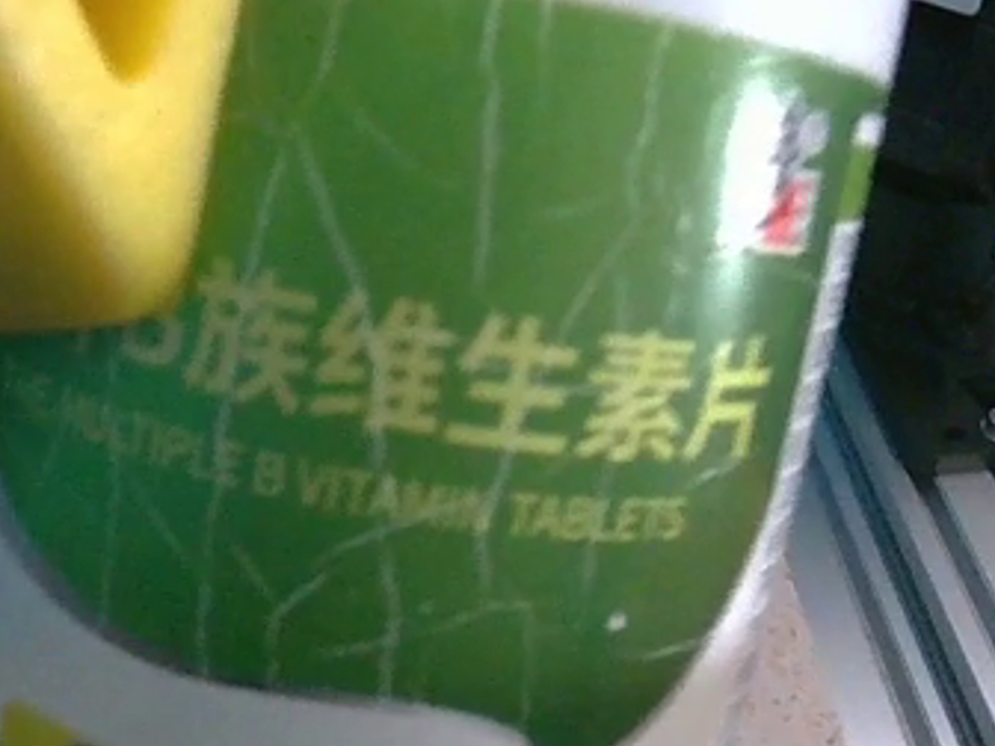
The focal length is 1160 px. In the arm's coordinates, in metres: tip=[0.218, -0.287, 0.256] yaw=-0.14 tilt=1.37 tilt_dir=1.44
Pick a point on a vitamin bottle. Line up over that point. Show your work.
Vitamin bottle: pixel (507, 303)
Where the gripper would land: (522, 694)
Gap right in the image ≈ 0.002 m
Gap up in the image ≈ -0.011 m (measured in the arm's xy plane; from this camera angle, the point appears above the landing spot)
Image right, in the arm's axes = (cos(yaw), sin(yaw)) = (cos(-0.14), sin(-0.14)) = (0.990, -0.140)
Image up, in the arm's axes = (-sin(yaw), cos(yaw)) = (0.140, 0.990)
Move = gap right × image right + gap up × image up = 0.002 × (0.990, -0.140) + (-0.011) × (0.140, 0.990) = (0.000, -0.011) m
Goal = tip + move = (0.218, -0.287) + (0.000, -0.011) = (0.218, -0.298) m
Length of the move = √(0.000² + (-0.011)²) = 0.011 m
Lined up before moving (within 0.02 m)? 0.011 < 0.02, so yes
